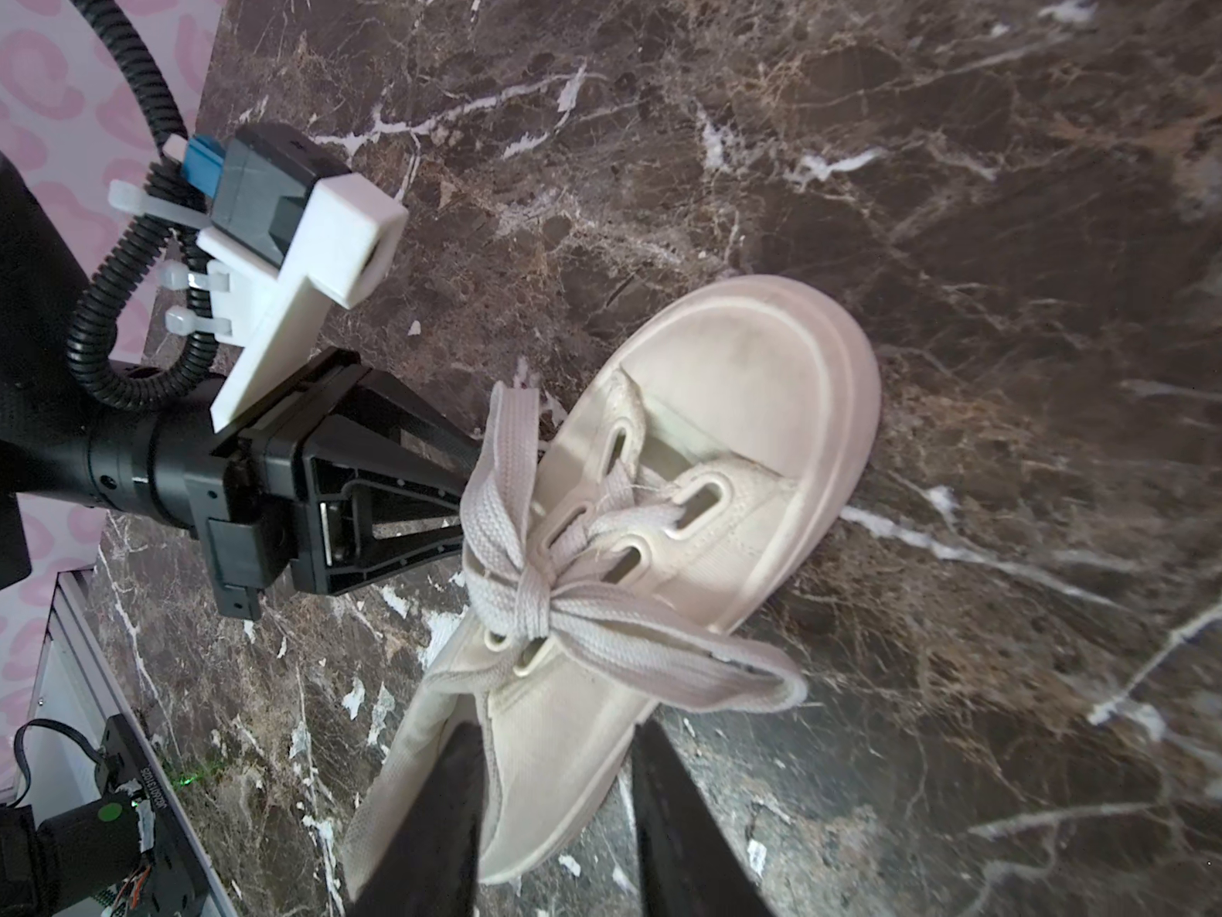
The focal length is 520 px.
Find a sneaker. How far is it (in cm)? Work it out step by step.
Pixel: (632, 541)
Edges: (545, 858), (737, 278)
Apparent size = sqrt((737 - 545)^2 + (858 - 278)^2) = 611 px
True size ≈ 19.3 cm
Distance = focal length * true size / apparent size = 520 * 19.3 / 611 = 16.4 cm
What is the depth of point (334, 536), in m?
0.193
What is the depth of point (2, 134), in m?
0.454
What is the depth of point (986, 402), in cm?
16.5
